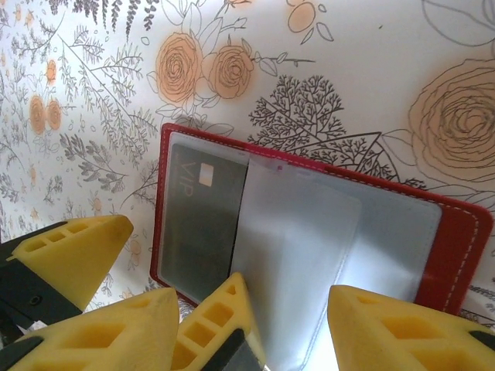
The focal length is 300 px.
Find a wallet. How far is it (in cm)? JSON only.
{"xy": [305, 226], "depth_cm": 12.9}
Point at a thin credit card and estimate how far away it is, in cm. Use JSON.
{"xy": [205, 185], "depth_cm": 16.1}
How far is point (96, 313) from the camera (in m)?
0.074
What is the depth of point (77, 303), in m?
0.184
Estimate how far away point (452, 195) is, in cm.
10.2
